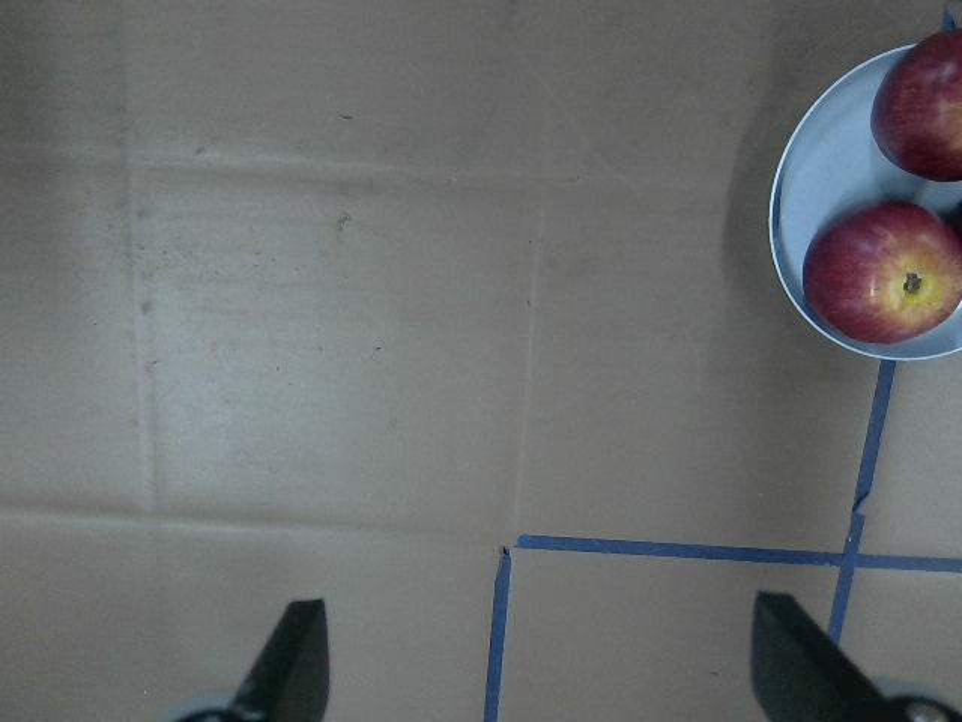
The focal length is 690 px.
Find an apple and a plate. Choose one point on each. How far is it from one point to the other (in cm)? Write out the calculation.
Apple: at (883, 266), depth: about 36.4 cm
Plate: at (833, 169), depth: about 41.7 cm
Difference in the image plane: about 6.6 cm
Depth difference = 41.7 - 36.4 = 5.3 cm
Total distance = sqrt(difference in the image plane^2 + depth difference^2) = sqrt(6.6^2 + 5.3^2) = 8.5 cm
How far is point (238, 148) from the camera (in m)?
0.42
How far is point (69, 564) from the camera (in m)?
0.48
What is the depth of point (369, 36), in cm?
40.6
